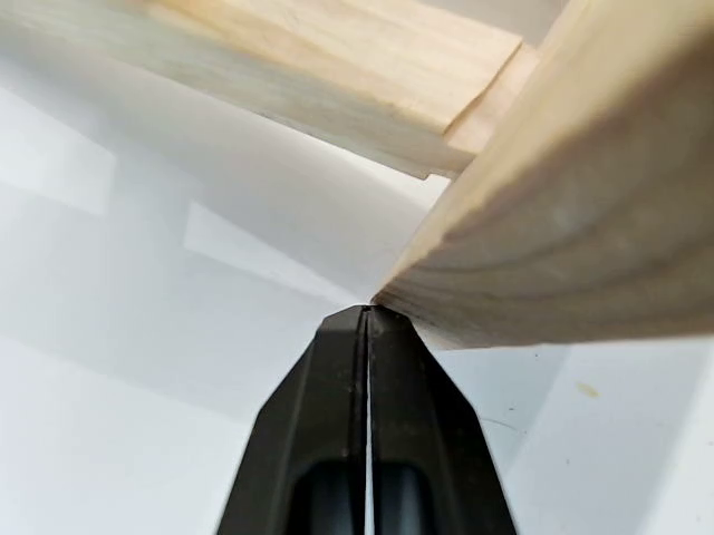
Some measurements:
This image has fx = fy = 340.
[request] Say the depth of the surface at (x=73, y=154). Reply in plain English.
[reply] I'd estimate 121 millimetres.
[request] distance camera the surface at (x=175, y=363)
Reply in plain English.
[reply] Maybe 112 millimetres.
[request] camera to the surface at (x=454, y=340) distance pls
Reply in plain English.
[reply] Depth: 95 millimetres.
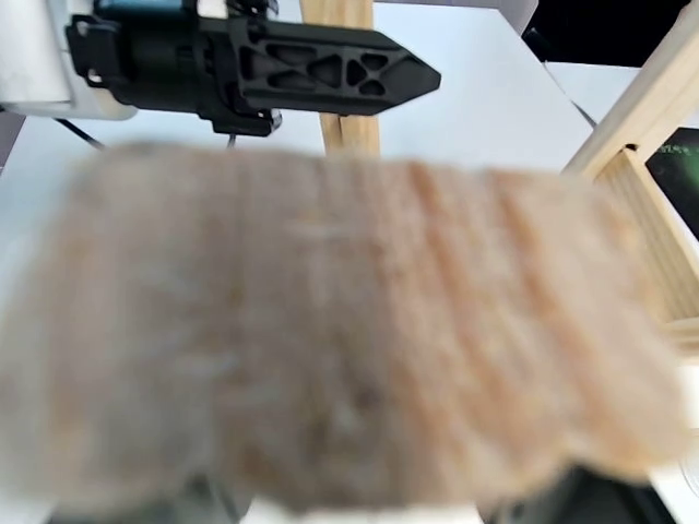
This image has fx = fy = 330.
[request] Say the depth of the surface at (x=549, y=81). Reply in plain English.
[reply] I'd estimate 441 millimetres.
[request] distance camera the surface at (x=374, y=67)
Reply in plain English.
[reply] Maybe 115 millimetres.
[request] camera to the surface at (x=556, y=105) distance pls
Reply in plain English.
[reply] Depth: 417 millimetres.
